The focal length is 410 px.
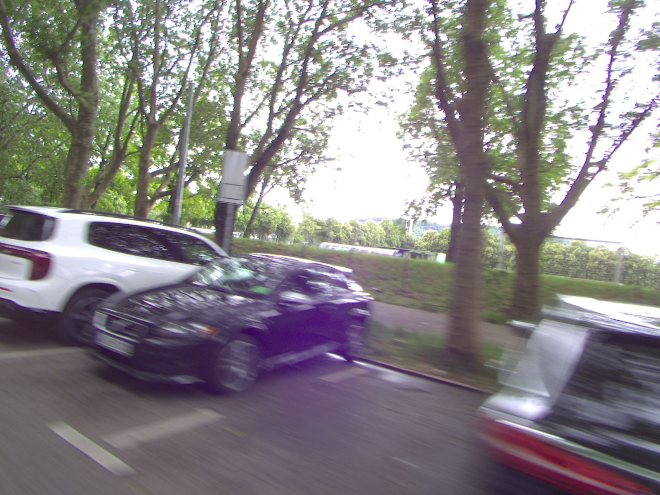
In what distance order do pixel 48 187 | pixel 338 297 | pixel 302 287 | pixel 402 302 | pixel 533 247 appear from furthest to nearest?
pixel 48 187 → pixel 402 302 → pixel 533 247 → pixel 302 287 → pixel 338 297

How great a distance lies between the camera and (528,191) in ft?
40.6

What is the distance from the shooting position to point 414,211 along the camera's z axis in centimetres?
3538

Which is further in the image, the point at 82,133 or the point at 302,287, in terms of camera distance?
the point at 82,133

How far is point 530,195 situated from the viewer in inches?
484

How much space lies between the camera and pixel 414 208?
1394 inches

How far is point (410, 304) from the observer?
13504 millimetres

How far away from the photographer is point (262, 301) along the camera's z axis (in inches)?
186

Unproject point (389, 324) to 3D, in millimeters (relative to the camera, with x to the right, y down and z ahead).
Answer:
(1321, 1637, 8961)

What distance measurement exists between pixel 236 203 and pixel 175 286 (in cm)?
515

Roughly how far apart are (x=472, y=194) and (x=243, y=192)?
18.7ft

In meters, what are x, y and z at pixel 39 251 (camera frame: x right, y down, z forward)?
(-3.37, 0.04, 4.88)

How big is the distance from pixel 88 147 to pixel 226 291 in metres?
12.3

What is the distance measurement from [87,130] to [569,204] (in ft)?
50.9

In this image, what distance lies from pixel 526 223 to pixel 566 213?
1.09 metres

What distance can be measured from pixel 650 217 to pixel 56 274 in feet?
99.9

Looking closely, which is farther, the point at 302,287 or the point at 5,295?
the point at 302,287

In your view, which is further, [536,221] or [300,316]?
[536,221]

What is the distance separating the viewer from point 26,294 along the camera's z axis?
15.6ft

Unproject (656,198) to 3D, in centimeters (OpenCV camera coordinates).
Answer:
(2017, -289, 2440)

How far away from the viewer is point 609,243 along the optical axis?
1804cm

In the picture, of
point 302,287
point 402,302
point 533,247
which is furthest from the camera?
point 402,302

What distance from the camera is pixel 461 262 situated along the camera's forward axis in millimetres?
6470
